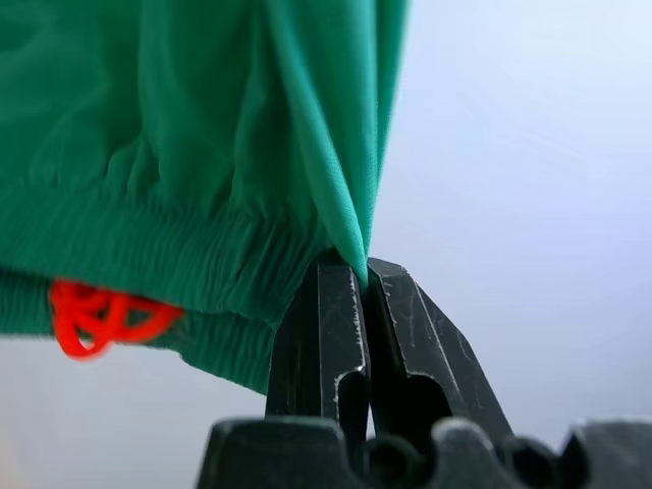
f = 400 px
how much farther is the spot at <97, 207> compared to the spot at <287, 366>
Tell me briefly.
Depth difference is 47 mm.
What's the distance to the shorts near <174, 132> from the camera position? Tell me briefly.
Roughly 106 mm.
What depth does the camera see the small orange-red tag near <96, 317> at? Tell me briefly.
Depth: 113 mm.
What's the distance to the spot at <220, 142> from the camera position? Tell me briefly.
Around 106 mm.
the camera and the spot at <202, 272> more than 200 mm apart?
no
